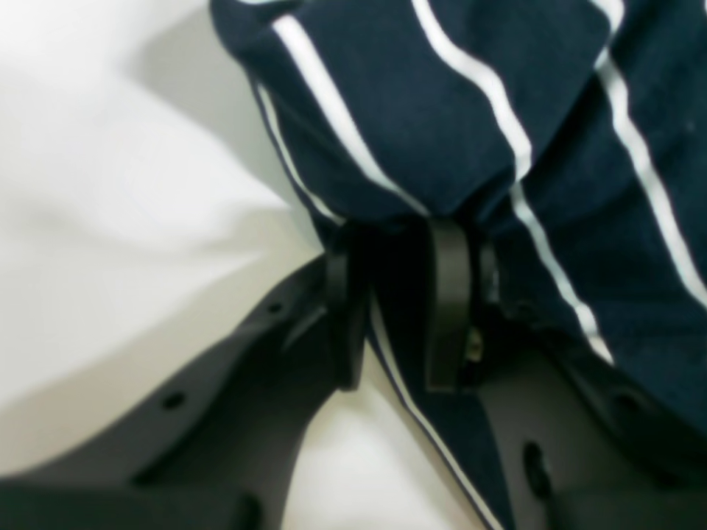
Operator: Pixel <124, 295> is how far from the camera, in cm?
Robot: 11.8 cm
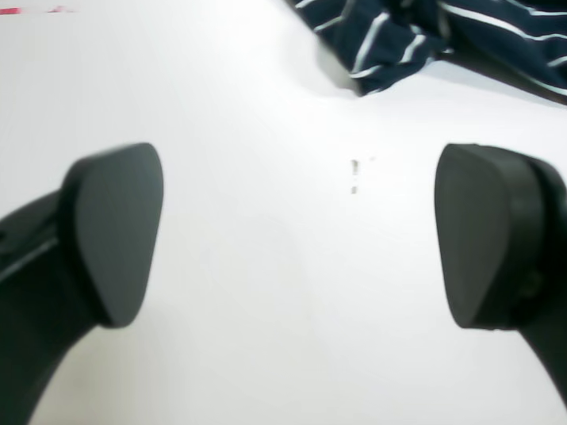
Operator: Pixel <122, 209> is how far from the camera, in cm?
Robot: 9.0 cm
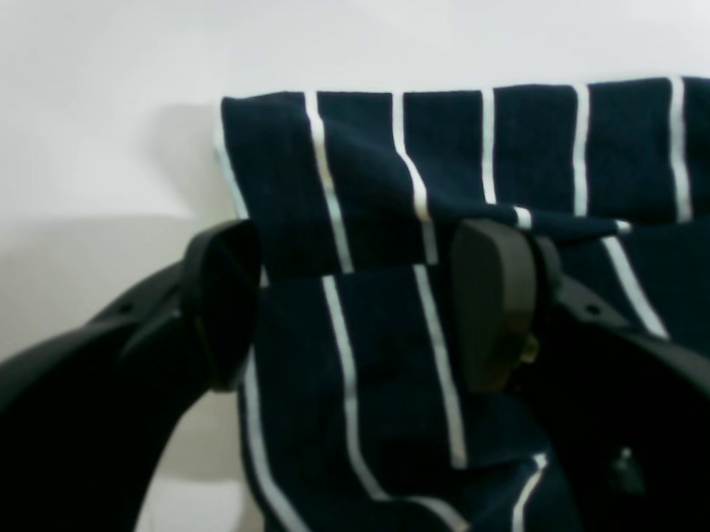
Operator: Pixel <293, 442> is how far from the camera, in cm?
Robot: 11.2 cm
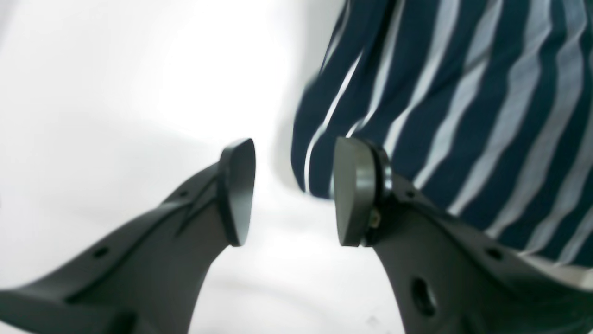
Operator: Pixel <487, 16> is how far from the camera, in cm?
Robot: 18.7 cm
